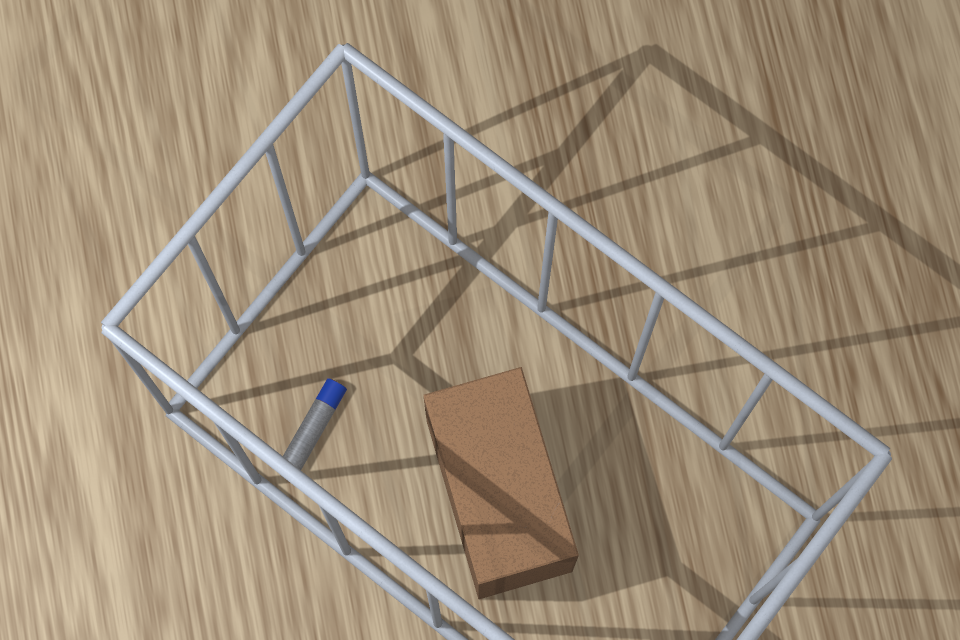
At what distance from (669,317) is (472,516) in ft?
0.50

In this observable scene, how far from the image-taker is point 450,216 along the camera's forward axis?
3.015ft

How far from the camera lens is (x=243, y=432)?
0.78m

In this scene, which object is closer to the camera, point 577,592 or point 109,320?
point 109,320

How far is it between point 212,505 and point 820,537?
12.01 inches

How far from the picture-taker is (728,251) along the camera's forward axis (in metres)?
0.97

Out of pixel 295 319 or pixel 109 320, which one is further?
pixel 295 319

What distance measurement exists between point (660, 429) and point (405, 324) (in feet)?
0.42

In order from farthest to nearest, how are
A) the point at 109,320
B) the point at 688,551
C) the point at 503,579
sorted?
the point at 688,551, the point at 503,579, the point at 109,320

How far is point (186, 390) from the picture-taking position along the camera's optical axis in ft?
2.55

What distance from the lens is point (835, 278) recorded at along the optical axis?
96.8 centimetres

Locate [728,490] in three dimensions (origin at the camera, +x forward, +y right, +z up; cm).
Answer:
(94.4, 11.4, -7.8)

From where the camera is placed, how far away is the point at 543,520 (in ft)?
2.88

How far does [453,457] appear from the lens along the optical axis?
34.78 inches

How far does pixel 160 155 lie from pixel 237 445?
0.20m

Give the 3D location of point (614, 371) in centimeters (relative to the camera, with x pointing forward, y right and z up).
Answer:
(95.2, 6.2, -2.4)

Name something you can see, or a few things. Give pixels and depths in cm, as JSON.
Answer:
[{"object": "box", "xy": [500, 483], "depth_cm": 88.1}]

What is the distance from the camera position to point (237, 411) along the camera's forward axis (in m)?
0.95
